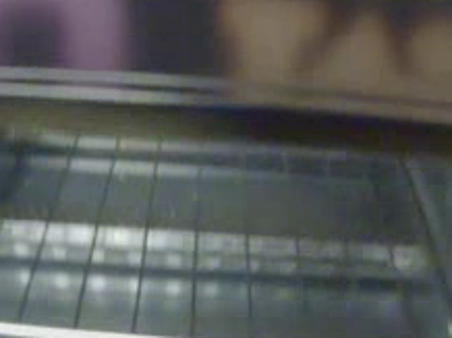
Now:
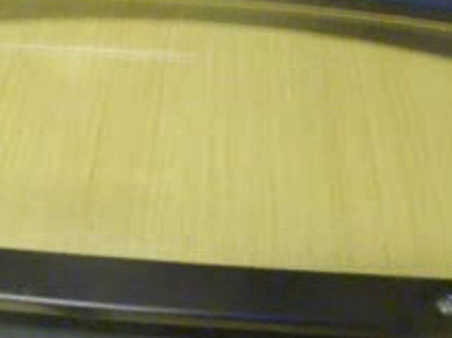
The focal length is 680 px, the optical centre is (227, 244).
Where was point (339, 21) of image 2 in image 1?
out of view
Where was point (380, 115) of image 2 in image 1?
out of view
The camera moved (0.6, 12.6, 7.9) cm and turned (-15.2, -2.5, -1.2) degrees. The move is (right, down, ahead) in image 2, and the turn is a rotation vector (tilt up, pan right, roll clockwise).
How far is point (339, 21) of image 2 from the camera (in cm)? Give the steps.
Match in image 1: out of view, so can't triangulate
Estimated depth ≈ 26.6 cm
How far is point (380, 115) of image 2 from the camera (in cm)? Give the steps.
Match in image 1: out of view, so can't triangulate
Estimated depth ≈ 24.0 cm
